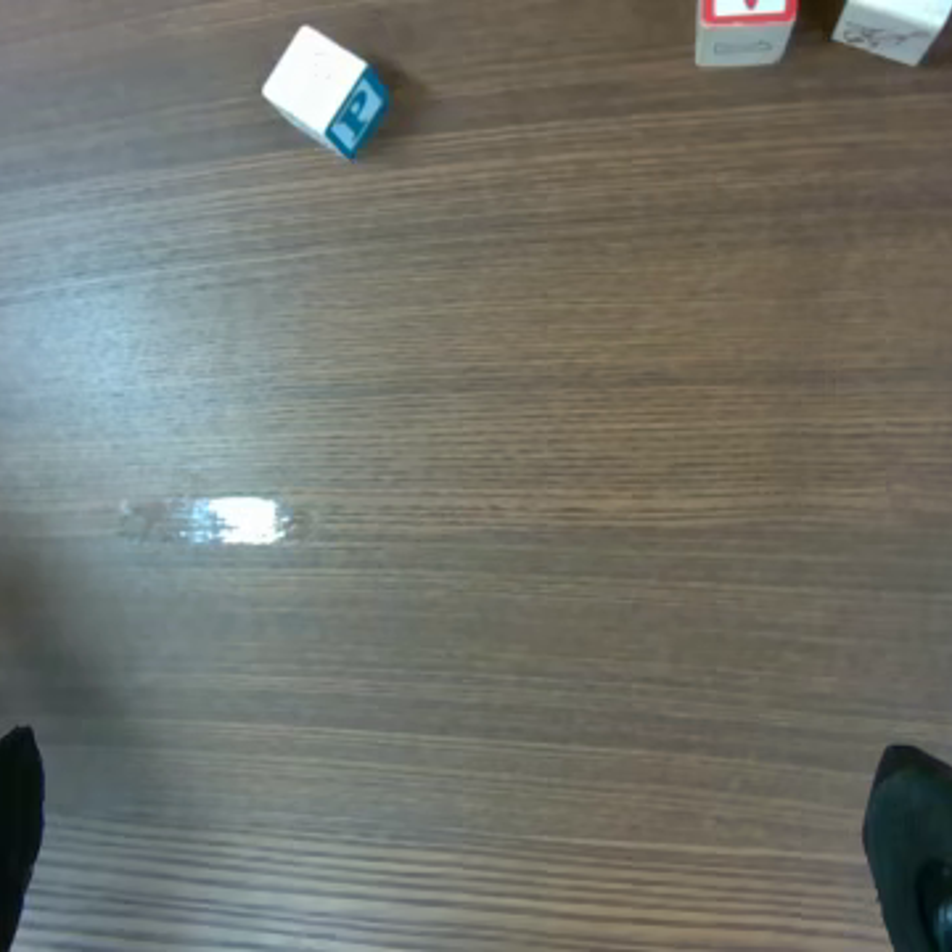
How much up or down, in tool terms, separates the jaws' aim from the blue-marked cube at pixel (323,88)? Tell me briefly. Shift 69 mm up to line up.
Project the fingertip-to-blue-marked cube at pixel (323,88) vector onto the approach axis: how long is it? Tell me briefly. Roughly 270 mm ahead of the tips.
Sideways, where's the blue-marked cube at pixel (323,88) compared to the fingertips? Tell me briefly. 50 mm to the left, more or less.
